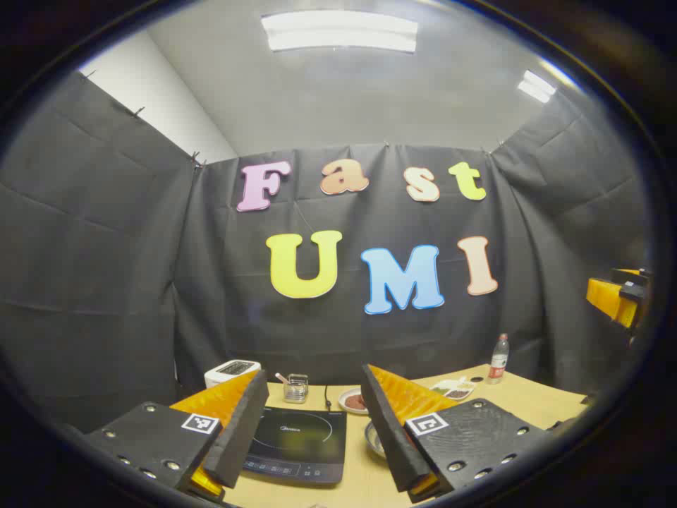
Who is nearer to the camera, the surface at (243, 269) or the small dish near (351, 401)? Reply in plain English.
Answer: The small dish near (351, 401), I think.
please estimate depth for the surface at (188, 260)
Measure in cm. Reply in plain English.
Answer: It's about 103.8 cm away.
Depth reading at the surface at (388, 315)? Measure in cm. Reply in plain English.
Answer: About 94.7 cm from the camera.
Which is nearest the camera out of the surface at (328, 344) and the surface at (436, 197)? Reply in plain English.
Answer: Closer: the surface at (328, 344)
